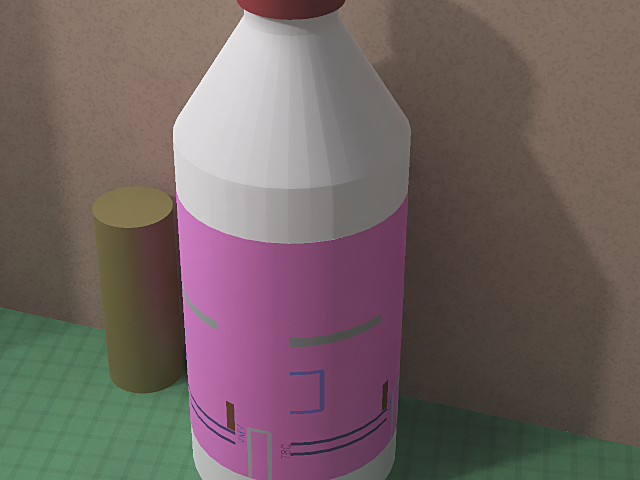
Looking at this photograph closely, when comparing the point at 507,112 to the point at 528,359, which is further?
the point at 528,359

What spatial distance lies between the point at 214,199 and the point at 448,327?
0.120 m

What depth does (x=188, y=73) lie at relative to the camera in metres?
0.426

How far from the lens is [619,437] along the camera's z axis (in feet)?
1.462

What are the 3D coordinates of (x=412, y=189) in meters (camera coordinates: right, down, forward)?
(0.030, -0.016, 0.421)

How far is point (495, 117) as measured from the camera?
0.398 meters

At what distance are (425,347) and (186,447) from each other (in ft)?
0.293

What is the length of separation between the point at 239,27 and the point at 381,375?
0.117m

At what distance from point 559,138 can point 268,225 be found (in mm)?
98

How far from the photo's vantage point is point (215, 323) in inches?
15.12

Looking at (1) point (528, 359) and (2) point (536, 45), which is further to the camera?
(1) point (528, 359)

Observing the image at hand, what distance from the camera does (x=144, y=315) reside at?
1.475 feet

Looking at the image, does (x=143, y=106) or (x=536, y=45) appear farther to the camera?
(x=143, y=106)

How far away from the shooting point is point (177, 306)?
46.1cm

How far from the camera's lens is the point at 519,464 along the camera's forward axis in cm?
43.8

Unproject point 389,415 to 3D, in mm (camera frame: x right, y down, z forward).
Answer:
(22, 56, 417)

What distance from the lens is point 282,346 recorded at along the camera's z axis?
1.242 ft

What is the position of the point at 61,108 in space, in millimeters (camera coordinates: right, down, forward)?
(-90, -46, 451)

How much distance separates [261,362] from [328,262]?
40 mm

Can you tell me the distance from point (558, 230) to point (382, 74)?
74mm

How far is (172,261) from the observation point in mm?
448
